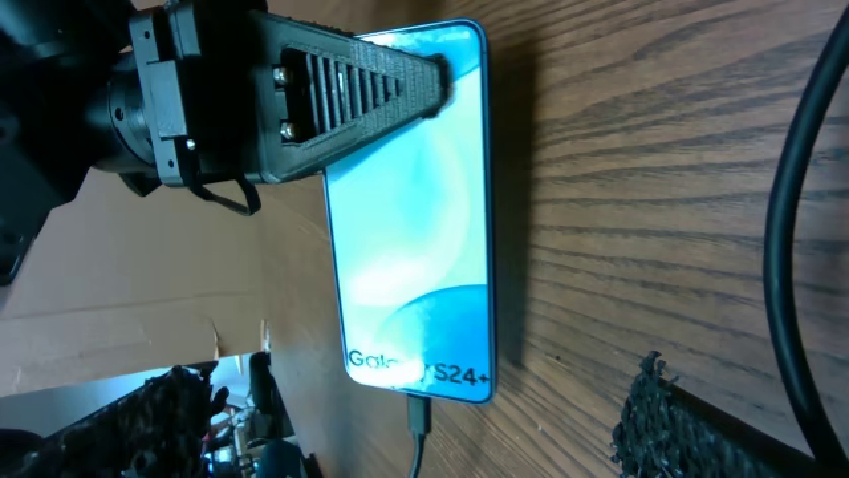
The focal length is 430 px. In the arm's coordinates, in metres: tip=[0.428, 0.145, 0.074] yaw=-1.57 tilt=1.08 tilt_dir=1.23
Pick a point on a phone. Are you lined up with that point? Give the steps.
Phone: at (407, 186)
Spot straight below the gripper: (653, 330)
Error right in the picture ≈ -0.082 m
Error up in the picture ≈ 0.044 m
Picture right, in the arm's axes = (cos(yaw), sin(yaw)) = (cos(-1.57), sin(-1.57)) = (0.001, -1.000)
Picture up, in the arm's axes = (-sin(yaw), cos(yaw)) = (1.000, 0.001)
Move = error right * picture right + error up * picture up = -0.082 * (0.001, -1.000) + 0.044 * (1.000, 0.001) = (0.044, 0.082) m
New position = tip + move = (0.428, 0.145) + (0.044, 0.082) = (0.472, 0.227) m
Distance to move = sqrt(0.044^2 + 0.082^2) = 0.093 m
Lined up (within 0.02 m)? 0.093 >= 0.02, so no
